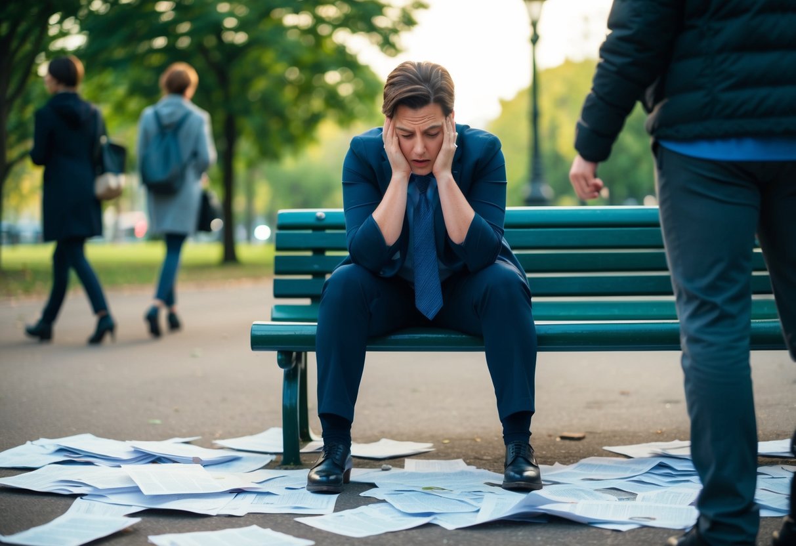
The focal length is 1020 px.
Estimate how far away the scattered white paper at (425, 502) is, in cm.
341.0
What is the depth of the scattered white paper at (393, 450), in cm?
441.4
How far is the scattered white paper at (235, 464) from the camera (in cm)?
408.6
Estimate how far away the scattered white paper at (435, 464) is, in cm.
400.0
